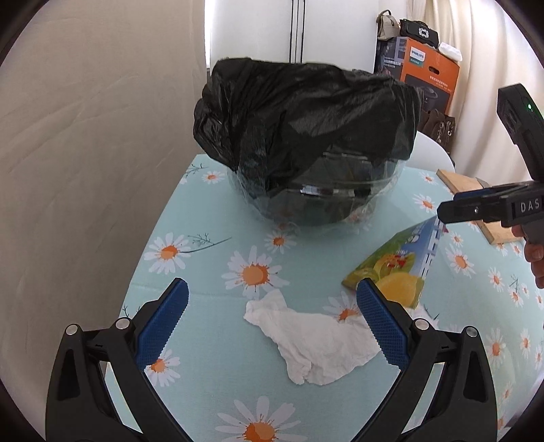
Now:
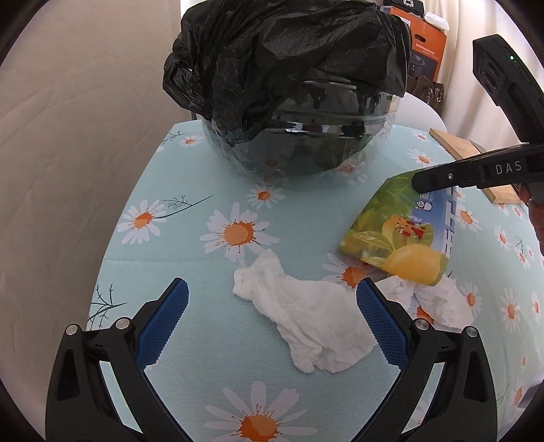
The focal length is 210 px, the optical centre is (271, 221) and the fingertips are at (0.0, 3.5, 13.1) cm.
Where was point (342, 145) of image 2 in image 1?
[350, 203]
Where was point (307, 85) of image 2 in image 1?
[325, 156]
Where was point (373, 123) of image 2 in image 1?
[379, 184]
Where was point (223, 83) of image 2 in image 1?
[250, 146]
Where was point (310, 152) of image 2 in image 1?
[321, 206]
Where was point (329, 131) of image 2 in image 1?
[339, 193]
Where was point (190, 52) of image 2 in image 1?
[220, 107]
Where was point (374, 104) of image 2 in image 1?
[381, 171]
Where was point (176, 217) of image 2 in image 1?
[200, 254]
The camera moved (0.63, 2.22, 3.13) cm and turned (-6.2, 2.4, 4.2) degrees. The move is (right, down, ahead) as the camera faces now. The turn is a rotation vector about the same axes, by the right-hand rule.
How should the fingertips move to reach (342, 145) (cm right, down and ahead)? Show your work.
Match in image 1: (350, 203)
Lens distortion: too large to triangulate
Depth by eye ≈ 16.9 cm
Right of the camera ≈ 6.3 cm
Down from the camera ≈ -6.6 cm
Offset = (right, down, depth) - fingertips = (6.3, -6.6, 16.9) - (0.0, 3.5, 13.1) = (6.3, -10.1, 3.8) cm
Between the fingers? no
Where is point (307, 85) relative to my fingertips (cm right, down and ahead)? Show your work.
Match in image 1: (325, 156)
Lens distortion: too large to triangulate
Depth by eye ≈ 11.4 cm
Right of the camera ≈ 2.4 cm
Down from the camera ≈ -8.8 cm
Offset = (right, down, depth) - fingertips = (2.4, -8.8, 11.4) - (0.0, 3.5, 13.1) = (2.4, -12.3, -1.7) cm
Between the fingers? no
